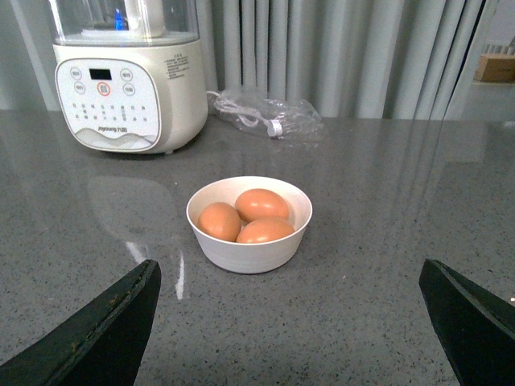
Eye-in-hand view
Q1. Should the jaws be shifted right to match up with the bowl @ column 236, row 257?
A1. No.

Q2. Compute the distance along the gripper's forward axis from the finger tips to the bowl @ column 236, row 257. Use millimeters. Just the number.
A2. 131

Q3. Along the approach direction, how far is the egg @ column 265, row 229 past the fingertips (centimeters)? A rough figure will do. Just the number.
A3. 15

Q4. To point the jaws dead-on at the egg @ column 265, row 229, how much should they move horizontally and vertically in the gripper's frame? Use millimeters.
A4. left by 2, down by 94

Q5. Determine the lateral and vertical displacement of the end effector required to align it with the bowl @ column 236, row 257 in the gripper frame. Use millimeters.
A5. left by 26, down by 109

